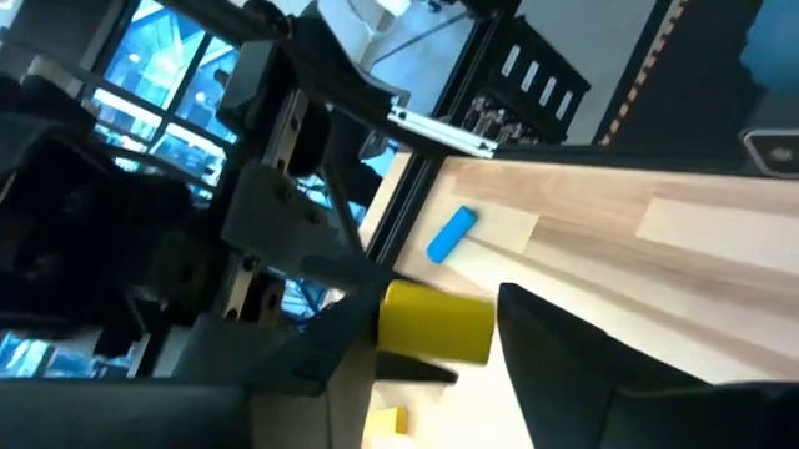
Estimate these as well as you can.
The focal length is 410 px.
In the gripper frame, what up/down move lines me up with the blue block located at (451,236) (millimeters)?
down: 119
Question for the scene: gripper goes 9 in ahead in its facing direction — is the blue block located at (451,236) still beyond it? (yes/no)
Yes.
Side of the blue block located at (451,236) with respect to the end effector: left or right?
right
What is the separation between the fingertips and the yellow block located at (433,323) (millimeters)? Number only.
17
